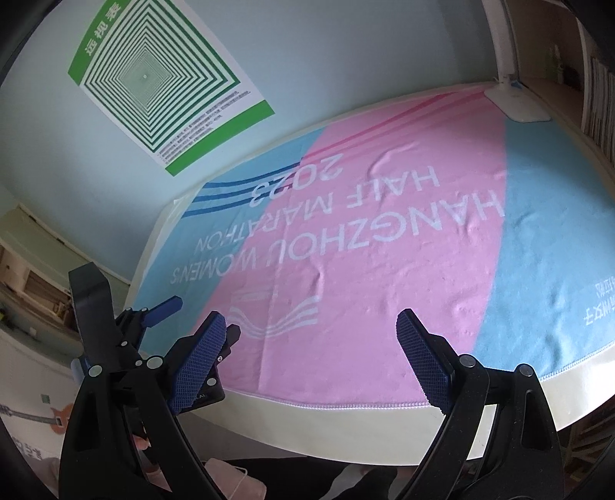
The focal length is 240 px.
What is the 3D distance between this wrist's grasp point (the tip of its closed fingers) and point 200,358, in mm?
67

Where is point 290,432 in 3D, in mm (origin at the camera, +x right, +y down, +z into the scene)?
(-25, 221, 224)

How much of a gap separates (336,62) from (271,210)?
388 mm

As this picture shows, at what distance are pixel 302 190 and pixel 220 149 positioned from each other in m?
0.41

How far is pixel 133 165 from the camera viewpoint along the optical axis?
70.2cm

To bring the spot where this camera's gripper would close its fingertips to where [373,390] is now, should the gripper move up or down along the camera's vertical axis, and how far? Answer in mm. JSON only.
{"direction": "down", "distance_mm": 111}

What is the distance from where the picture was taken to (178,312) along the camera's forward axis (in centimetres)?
44.7

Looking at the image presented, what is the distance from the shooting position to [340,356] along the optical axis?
0.819 feet

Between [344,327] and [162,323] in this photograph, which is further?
[162,323]

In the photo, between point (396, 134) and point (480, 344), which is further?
point (396, 134)

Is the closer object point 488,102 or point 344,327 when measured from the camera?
point 344,327

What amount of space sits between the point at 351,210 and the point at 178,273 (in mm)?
445

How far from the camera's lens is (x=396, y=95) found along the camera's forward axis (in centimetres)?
47.3

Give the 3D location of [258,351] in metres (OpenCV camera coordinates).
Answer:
(-0.073, 0.141, 0.305)

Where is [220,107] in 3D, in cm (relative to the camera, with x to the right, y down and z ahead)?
(-25.3, -40.3, 53.8)

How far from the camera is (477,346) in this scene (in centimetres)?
18.0

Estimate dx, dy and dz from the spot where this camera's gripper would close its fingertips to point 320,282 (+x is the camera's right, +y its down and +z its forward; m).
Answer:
(0.012, 0.006, 0.185)

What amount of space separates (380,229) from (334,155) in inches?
8.56

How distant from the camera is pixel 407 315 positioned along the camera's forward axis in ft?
0.34

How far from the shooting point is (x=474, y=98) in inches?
13.43

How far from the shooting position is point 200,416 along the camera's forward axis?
0.947ft

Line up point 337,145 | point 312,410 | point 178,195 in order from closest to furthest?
point 312,410
point 337,145
point 178,195

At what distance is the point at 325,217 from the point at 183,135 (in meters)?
0.59

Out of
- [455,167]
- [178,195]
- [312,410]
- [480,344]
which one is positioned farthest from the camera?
[178,195]

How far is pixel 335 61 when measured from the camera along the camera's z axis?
41.9 cm

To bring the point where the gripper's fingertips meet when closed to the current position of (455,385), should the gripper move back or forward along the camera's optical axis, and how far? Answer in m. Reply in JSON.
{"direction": "back", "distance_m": 0.067}

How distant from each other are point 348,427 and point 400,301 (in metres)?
0.15
